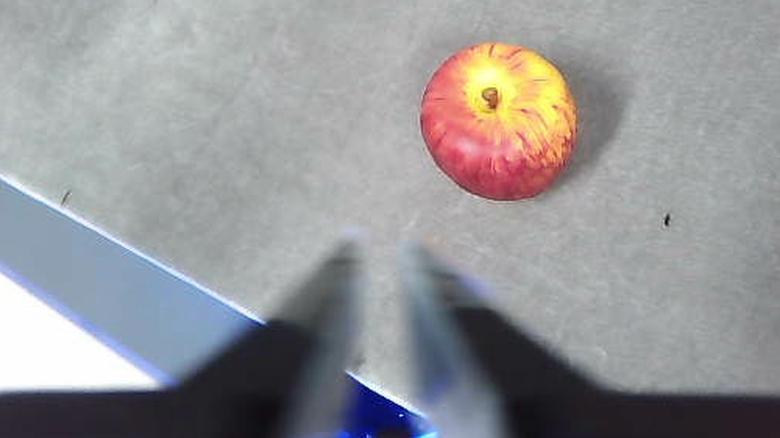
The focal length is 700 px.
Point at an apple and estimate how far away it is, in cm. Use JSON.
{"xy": [498, 111], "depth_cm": 30.7}
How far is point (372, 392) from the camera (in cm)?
34.5
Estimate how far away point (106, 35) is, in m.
0.482
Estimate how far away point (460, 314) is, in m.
0.099
